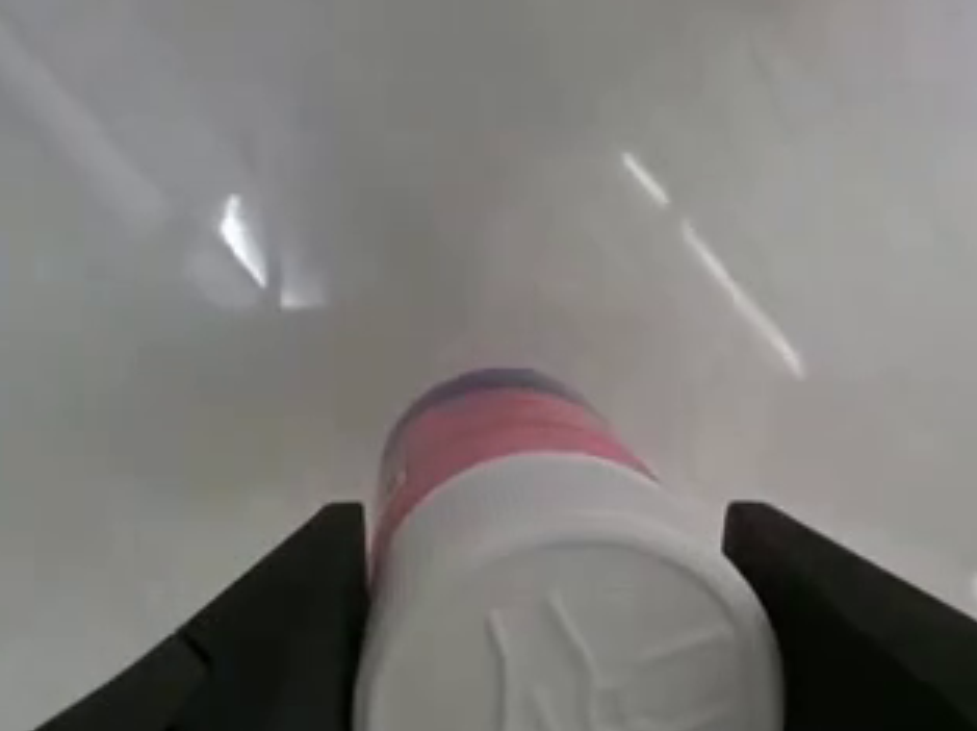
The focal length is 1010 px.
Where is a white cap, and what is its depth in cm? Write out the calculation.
Position in the image: (560, 676)
Opposite edges: (360, 684), (775, 684)
Apparent span = 775 - 360 = 415 px
True span ≈ 3.5 cm
Distance = focal length · true span / apparent span = 1010 · 3.5 / 415 = 8.5 cm
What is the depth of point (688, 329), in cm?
18.8
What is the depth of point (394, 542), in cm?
9.7
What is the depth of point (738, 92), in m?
0.183
